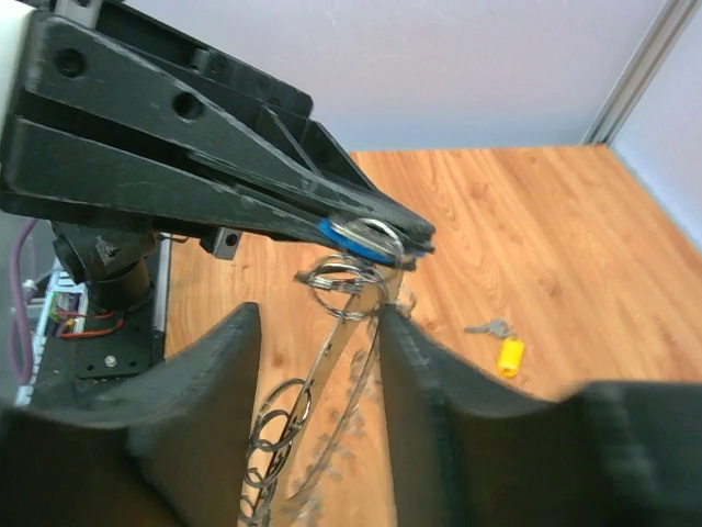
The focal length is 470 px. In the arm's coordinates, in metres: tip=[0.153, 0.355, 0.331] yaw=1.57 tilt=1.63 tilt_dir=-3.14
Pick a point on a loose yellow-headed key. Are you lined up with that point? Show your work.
Loose yellow-headed key: at (510, 357)
Going straight down, the gripper lands: below the picture
Error right in the picture ≈ 0.239 m
Error up in the picture ≈ 0.179 m
Picture right, in the arm's axes = (cos(yaw), sin(yaw)) = (cos(1.57), sin(1.57)) = (0.001, 1.000)
Picture up, in the arm's axes = (-sin(yaw), cos(yaw)) = (-1.000, 0.001)
Move = error right × picture right + error up × picture up = 0.239 × (0.001, 1.000) + 0.179 × (-1.000, 0.001) = (-0.179, 0.239) m
New position = tip + move = (0.153, 0.355) + (-0.179, 0.239) = (-0.026, 0.594) m
Distance to move = √((-0.179)² + 0.239²) = 0.299 m
Lined up (within 0.02 m)? 0.299 ≥ 0.02, so no
